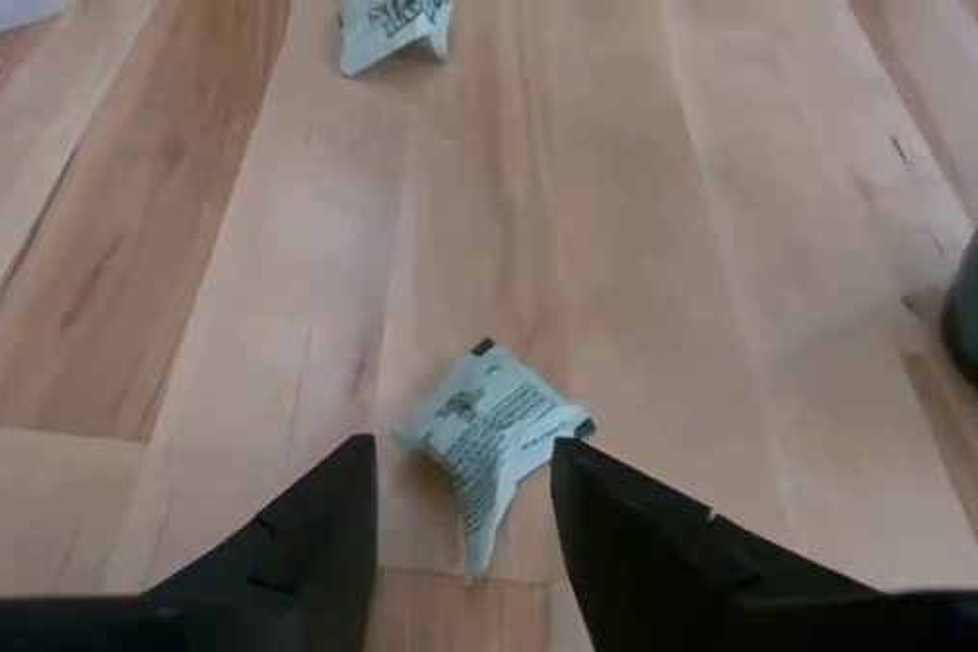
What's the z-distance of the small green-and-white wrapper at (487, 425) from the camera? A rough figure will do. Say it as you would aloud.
thirteen centimetres
